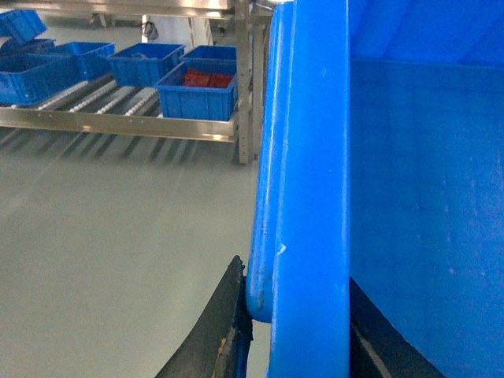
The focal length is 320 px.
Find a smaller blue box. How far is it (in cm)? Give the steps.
Position in the image: (193, 102)
Opposite edges: (156, 88), (237, 92)
Apparent size = √((237 - 156)² + (92 - 88)²) = 81 px
Actual size ≈ 34.4 cm
Depth = focal length × actual size / apparent size = 320 × 34.4 / 81 = 135.9 cm
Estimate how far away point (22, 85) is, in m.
1.391
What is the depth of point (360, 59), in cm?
26.5
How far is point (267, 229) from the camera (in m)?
0.072
